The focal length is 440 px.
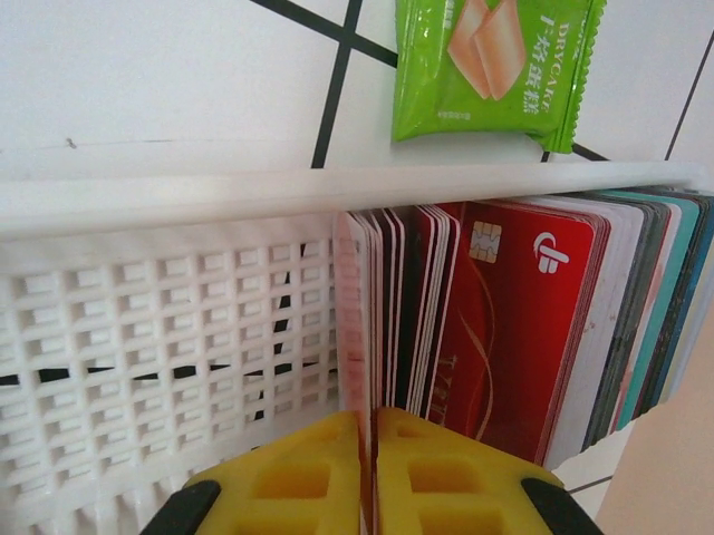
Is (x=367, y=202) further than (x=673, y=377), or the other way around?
(x=673, y=377)

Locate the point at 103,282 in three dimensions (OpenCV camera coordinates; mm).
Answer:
(-58, 2, 100)

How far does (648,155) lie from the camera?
221mm

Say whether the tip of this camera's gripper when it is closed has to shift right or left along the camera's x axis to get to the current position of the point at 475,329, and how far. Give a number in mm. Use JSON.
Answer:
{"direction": "right", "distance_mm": 34}

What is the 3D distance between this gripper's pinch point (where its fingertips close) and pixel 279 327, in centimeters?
4.9

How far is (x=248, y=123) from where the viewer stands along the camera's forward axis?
112mm

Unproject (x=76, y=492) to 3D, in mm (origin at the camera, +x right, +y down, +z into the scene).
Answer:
(-70, 55, 109)

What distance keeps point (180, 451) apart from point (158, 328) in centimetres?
3.9

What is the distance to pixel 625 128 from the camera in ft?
0.666

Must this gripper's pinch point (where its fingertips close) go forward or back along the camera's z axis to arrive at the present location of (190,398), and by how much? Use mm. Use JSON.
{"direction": "forward", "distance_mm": 27}

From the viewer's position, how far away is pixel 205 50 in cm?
10.2

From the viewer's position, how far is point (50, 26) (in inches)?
3.39

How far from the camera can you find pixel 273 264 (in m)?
0.122

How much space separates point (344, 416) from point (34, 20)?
0.319 ft

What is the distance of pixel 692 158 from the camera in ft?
0.807

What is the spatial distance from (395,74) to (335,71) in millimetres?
20

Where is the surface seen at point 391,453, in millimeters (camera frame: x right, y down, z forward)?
(6, 29, 71)

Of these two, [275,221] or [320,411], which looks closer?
[275,221]

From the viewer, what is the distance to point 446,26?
118 millimetres

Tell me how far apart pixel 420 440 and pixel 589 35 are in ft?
0.481

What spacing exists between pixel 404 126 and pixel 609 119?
4.81 inches

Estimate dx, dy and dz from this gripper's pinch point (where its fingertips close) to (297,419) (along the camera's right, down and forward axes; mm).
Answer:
(-21, 14, 50)

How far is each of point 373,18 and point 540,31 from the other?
55 mm

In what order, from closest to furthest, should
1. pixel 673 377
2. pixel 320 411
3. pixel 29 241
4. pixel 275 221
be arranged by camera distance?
pixel 29 241 < pixel 275 221 < pixel 320 411 < pixel 673 377

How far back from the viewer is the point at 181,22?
9.8 centimetres

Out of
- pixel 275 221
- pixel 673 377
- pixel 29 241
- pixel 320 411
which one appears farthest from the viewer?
pixel 673 377

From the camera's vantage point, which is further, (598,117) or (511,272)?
(598,117)
